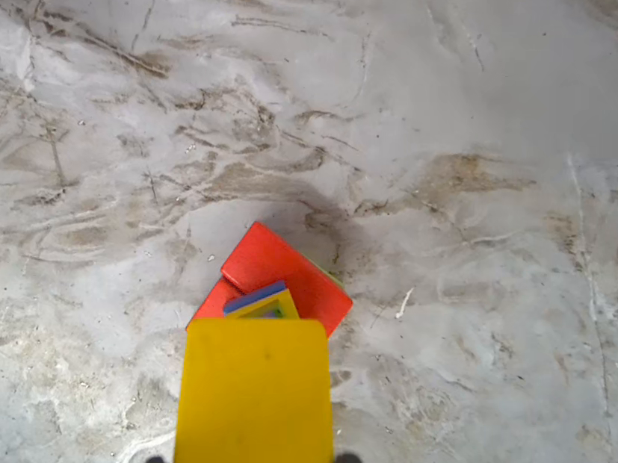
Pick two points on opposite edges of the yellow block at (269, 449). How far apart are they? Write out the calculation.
Physical size: about 2.8 cm
Opposite edges: (175, 449), (332, 449)
Size in the image = 332 - 175 = 157 px
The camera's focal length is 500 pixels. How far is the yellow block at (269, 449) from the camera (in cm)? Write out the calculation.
Depth = focal length * physical size / size in the image = 500 * 2.8 / 157 = 8.9 cm
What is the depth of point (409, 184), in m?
0.28
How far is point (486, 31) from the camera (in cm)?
27.9
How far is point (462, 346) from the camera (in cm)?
28.0
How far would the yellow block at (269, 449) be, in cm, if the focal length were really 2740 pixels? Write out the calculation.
Depth = focal length * physical size / size in the image = 2740 * 2.8 / 157 = 48.9 cm
